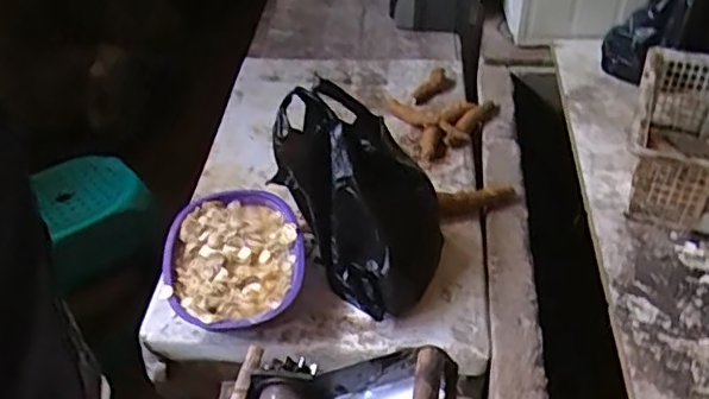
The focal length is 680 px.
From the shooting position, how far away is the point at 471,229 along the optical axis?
119.9 centimetres

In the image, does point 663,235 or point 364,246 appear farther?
point 663,235

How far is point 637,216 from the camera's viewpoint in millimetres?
1178

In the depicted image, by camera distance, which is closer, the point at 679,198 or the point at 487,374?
the point at 487,374

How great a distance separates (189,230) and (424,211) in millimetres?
387

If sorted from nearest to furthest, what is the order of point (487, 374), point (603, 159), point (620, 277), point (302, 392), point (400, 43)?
1. point (302, 392)
2. point (487, 374)
3. point (620, 277)
4. point (603, 159)
5. point (400, 43)

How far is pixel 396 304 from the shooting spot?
1046mm

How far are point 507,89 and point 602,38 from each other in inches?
15.13

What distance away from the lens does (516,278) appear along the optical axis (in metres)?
1.14

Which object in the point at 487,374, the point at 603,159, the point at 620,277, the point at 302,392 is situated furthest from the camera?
the point at 603,159

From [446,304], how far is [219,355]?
1.196 feet

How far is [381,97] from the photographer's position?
5.038 feet

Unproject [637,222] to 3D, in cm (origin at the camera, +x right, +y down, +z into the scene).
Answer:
(49.0, 4.0, 118.6)

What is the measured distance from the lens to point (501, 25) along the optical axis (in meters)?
1.69

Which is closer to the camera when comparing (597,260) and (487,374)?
(487,374)

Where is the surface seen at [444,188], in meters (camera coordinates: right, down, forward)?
(0.176, -0.022, 1.344)

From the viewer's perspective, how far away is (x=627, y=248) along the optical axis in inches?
44.92

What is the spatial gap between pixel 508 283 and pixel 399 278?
206 mm

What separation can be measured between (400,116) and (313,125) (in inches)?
19.68

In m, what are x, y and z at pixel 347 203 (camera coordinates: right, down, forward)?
(-0.010, 0.006, 1.010)

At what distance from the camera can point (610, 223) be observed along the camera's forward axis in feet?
3.89

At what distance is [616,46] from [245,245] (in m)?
1.02

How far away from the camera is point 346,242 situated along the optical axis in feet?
3.37
